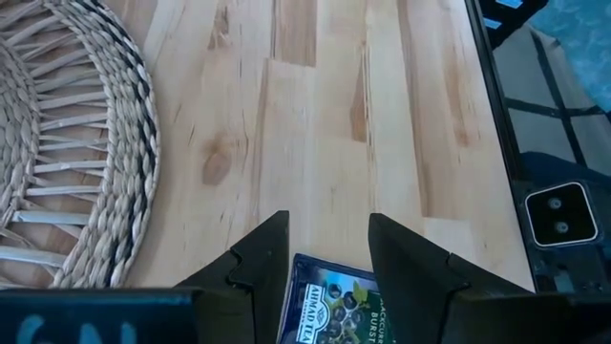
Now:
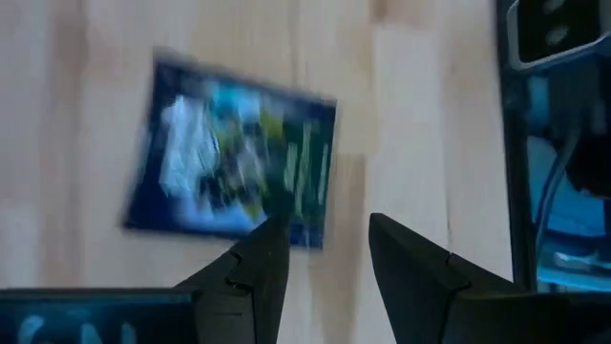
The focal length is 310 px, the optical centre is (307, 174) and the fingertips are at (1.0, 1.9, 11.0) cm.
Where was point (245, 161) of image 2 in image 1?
[345, 321]
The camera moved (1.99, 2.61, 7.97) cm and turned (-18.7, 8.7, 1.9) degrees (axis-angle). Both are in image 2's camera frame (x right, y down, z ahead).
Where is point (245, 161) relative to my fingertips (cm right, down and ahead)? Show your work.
Same point in image 1: (345, 321)
Lens distortion: small
Without the rotation = (345, 321) rotated by (18.7, -8.7, -1.9) degrees = (299, 209)
Disparity in x = 299 − 245 = 54 px
Pixels from centre = 299 − 307 = -8 px
Depth = (focal length × move right − pixels from centre × move ahead) / disparity = (310 × 1.99 − (-8) × 7.97) / 54 = (616.9 − (-63.76)) / 54 = 680.66 / 54 = 12.6 cm
Right of the camera = (x − centre x) × depth / focal length = (245 − 307) × 12.6 / 310 = -2.5 cm
Down from the camera = (y − centre y) × depth / focal length = (161 − 174) × 12.6 / 310 = -0.5 cm
From the fingertips = (right, down, depth) − fingertips = (-2.5, -0.5, 12.6) − (1.0, 1.9, 11.0) = (-3.5, -2.4, 1.6) cm
Between the fingers? no
